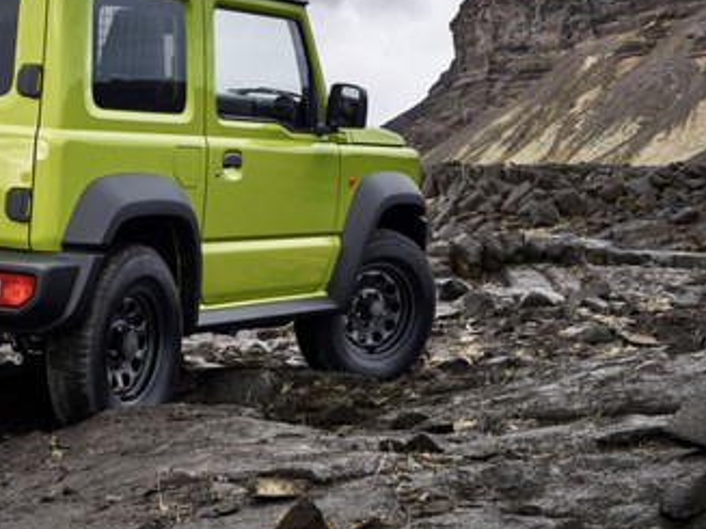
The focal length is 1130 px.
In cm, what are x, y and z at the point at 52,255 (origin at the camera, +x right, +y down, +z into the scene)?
(-131, -4, 483)

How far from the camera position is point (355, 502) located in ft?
12.4

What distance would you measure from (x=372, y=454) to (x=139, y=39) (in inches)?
92.6

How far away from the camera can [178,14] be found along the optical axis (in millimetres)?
5645

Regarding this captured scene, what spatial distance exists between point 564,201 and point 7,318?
780 inches

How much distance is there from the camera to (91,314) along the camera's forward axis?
16.5ft

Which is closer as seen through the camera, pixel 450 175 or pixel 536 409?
pixel 536 409

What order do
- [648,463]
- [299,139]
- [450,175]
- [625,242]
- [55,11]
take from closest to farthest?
1. [648,463]
2. [55,11]
3. [299,139]
4. [625,242]
5. [450,175]

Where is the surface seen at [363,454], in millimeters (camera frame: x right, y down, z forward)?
(36, 725, 4382)

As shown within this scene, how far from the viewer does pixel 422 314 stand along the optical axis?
24.7 feet

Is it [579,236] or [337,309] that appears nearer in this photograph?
[337,309]

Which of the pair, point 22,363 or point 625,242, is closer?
point 22,363

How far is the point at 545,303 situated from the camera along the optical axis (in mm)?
10297

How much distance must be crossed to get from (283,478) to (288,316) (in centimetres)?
236

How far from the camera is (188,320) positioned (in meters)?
5.81

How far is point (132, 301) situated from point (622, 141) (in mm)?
70249

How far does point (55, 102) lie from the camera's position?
482cm

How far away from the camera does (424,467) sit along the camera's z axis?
4202 mm

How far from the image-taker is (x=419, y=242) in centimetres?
764

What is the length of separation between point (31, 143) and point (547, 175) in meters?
23.9

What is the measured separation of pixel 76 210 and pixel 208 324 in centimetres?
122

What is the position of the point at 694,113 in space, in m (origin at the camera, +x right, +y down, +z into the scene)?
(20.24, -9.09, 70.25)

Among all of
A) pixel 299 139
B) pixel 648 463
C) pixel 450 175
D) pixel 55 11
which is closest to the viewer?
pixel 648 463
